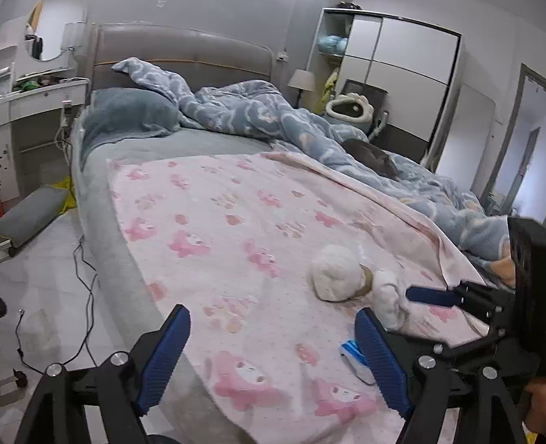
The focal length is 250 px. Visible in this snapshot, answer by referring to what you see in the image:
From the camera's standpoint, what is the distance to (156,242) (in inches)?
13.12

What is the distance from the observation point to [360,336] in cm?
10.6

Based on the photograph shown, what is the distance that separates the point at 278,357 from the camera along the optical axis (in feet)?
0.711

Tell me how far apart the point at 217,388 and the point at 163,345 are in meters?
0.147

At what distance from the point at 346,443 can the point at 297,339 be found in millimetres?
122

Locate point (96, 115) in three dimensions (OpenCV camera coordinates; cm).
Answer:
(-67.2, -42.5, 71.9)

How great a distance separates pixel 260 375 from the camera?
19.8 centimetres

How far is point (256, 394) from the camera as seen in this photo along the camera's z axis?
18.2cm

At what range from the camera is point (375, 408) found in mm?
169

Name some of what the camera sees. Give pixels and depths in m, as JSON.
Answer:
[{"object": "tissues", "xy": [336, 274], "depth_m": 0.285}, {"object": "dark cat", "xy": [373, 157], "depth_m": 0.915}, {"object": "blue quilt", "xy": [273, 116], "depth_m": 0.885}, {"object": "pack", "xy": [355, 358], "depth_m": 0.212}]

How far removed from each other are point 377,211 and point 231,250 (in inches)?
12.12

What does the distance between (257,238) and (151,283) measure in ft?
0.570

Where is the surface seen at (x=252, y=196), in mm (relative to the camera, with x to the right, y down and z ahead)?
(-41, -51, 504)

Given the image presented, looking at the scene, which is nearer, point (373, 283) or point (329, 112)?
point (373, 283)

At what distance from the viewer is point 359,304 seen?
0.304 meters

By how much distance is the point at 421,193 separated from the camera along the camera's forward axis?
65.8 cm

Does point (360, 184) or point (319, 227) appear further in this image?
point (360, 184)

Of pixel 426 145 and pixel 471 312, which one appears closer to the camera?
pixel 471 312
